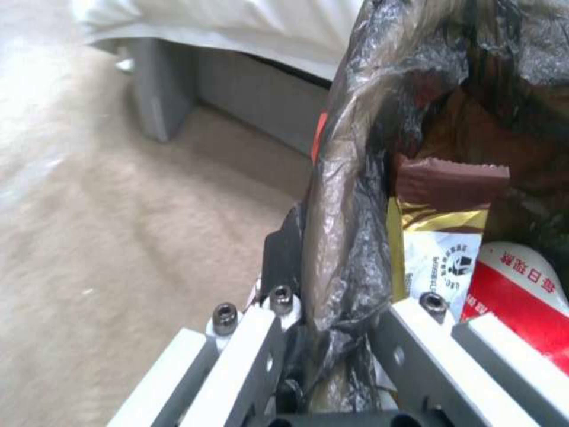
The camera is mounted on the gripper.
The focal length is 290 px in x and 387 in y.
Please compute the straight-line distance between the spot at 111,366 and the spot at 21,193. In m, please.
Roughly 0.324 m.

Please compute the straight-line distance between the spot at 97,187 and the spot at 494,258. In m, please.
Roughly 0.620 m.

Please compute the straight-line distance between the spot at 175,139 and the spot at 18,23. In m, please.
Roughly 0.562 m.

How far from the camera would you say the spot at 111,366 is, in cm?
Around 40.0 cm.

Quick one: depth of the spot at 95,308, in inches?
It's 17.2 in away.

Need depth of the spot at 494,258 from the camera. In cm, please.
It's about 18.0 cm away.

